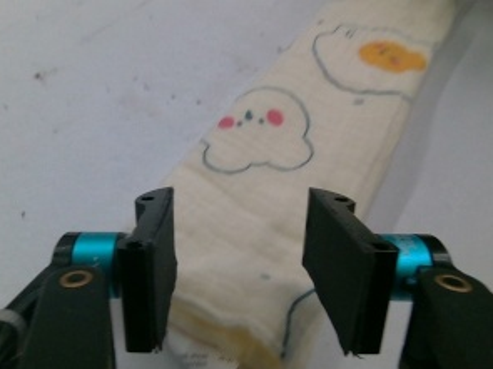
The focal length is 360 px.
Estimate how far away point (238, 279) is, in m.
0.106
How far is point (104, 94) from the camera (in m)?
0.196
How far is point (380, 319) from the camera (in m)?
0.072
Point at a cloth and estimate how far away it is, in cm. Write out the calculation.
Pixel: (308, 131)
Edges: (211, 131), (370, 200)
Span in the image = sqrt((370 - 211)^2 + (200 - 131)^2) = 173 px
Actual span ≈ 7.3 cm
Depth = focal length * actual span / span in the image = 360 * 7.3 / 173 = 15.2 cm
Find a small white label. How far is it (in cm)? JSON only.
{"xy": [209, 364], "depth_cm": 11.3}
